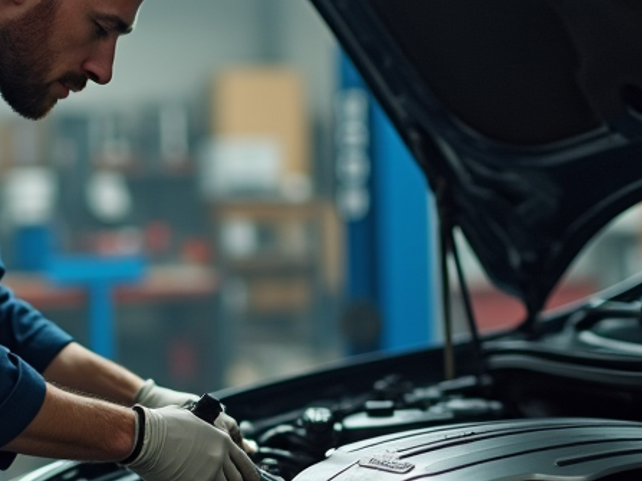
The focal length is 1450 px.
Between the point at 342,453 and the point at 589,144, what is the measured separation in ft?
2.58

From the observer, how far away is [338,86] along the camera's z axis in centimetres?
514

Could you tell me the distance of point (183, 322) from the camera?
7991 millimetres

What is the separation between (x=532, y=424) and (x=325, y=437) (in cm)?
35

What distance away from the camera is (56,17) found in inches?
70.3

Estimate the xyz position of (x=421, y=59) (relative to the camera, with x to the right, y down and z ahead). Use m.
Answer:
(0.16, -0.28, 2.26)

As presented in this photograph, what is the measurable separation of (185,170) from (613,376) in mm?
6757

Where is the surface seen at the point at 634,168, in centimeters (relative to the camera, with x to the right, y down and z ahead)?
(49, -11, 227)

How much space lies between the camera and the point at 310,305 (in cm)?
902

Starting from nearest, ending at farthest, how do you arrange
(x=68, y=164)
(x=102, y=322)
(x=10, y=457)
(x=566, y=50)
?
(x=10, y=457), (x=566, y=50), (x=102, y=322), (x=68, y=164)

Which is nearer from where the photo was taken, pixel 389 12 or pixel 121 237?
pixel 389 12

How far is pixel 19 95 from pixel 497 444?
0.74 metres

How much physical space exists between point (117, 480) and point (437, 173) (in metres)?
0.73

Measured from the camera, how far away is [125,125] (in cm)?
879

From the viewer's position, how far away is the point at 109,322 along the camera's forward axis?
6968mm

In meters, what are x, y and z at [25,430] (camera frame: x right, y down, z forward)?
(-0.32, 0.20, 1.53)

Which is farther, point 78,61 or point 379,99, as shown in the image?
point 379,99

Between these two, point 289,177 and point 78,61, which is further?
point 289,177

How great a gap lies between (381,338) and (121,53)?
4.99 meters

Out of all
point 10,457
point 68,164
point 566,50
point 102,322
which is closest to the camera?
point 10,457

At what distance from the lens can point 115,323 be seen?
26.2 feet

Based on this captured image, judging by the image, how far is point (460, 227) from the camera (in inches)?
96.9

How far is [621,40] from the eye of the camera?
6.76ft
